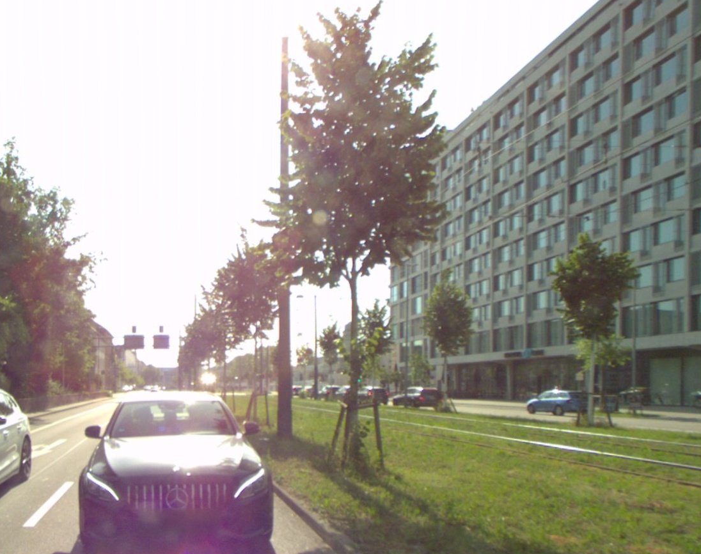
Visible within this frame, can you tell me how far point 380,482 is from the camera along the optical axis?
9.13 m

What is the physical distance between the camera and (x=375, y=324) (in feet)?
136

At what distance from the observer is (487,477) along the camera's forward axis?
10024 millimetres

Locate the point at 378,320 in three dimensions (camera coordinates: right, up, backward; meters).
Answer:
(1.58, -2.98, -41.89)

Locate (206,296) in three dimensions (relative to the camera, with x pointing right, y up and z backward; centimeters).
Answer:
(-707, -77, -2872)

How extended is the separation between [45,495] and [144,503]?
4.54 m

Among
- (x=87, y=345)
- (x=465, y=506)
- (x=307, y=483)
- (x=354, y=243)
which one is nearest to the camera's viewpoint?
(x=465, y=506)

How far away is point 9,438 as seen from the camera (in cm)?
733

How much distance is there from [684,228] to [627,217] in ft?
17.1

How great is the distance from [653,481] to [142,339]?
5712 centimetres

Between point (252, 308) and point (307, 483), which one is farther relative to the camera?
point (252, 308)

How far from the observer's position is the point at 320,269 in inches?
395

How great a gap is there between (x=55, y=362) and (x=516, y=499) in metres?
40.9

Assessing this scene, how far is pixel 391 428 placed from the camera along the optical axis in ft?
64.7

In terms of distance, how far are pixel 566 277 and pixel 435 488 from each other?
620 inches

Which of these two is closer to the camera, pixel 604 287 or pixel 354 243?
pixel 354 243

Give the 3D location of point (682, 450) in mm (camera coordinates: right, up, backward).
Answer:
(6910, -3954, -15100)

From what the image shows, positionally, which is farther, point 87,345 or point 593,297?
point 87,345

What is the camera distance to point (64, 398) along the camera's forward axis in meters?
38.2

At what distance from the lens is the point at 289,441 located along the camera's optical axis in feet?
46.0

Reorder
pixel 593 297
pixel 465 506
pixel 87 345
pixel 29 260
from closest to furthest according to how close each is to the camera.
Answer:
pixel 465 506, pixel 593 297, pixel 29 260, pixel 87 345

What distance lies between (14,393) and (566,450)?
27701 millimetres

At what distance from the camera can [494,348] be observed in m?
68.7
